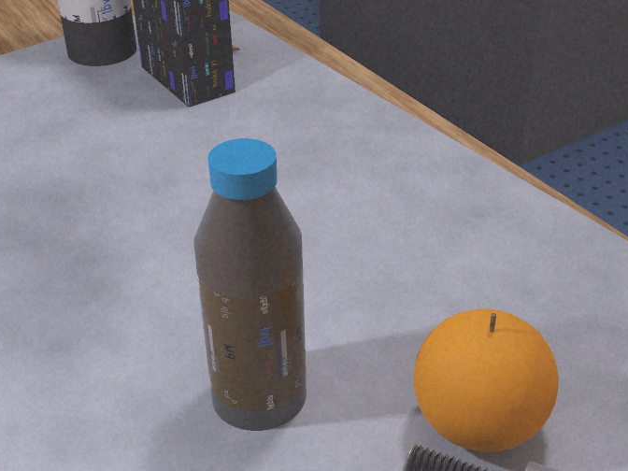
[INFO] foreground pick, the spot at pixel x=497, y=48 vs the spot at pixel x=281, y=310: the spot at pixel x=281, y=310
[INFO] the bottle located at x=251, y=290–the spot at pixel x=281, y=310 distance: 0.02 metres
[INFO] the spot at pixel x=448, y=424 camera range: 0.45 metres
